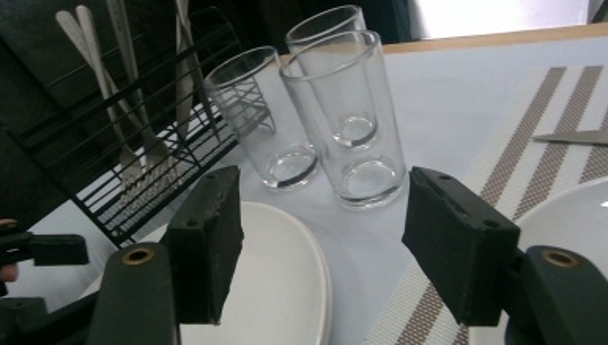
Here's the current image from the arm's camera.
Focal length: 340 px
In camera coordinates, the surface at column 131, row 55 has a depth of twenty-six centimetres.
The surface at column 545, row 267 has a depth from the camera of six centimetres.
The camera is separated from the surface at column 485, row 59 by thirty-five centimetres.
Given the surface at column 161, row 18 and the surface at column 139, row 319, the farther one from the lens is the surface at column 161, row 18.
The surface at column 545, row 267 and the surface at column 139, row 319 are seven centimetres apart.
Comparing the surface at column 167, row 177 and the surface at column 404, row 57, the more distant object is the surface at column 404, row 57.
The vector from the surface at column 131, row 55 to the surface at column 161, row 18 has a length of one hundred three centimetres.
